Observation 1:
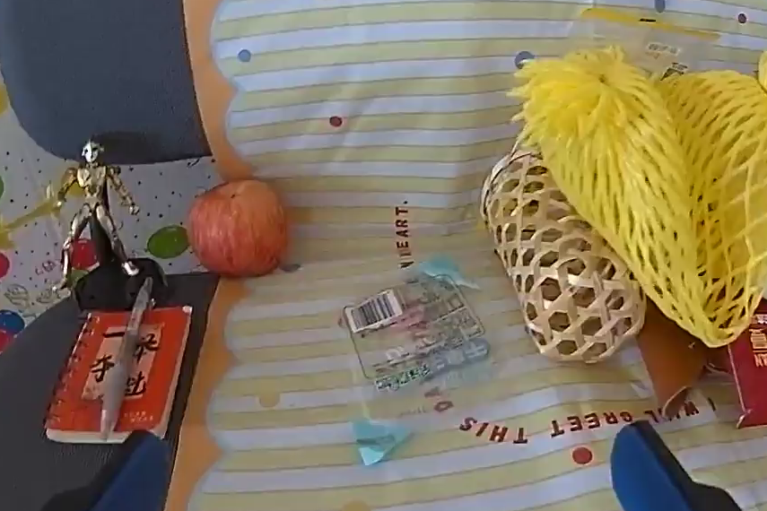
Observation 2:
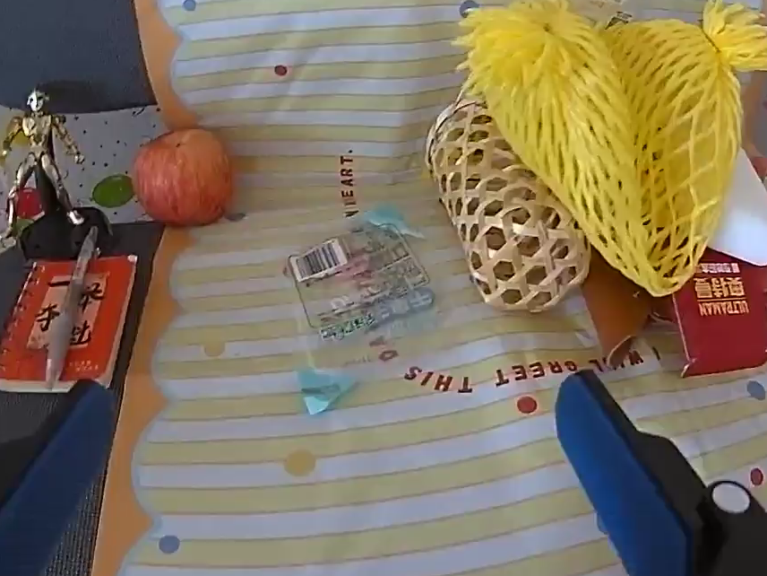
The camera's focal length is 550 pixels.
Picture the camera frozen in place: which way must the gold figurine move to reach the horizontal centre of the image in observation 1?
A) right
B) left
A)
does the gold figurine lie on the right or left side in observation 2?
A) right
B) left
B)
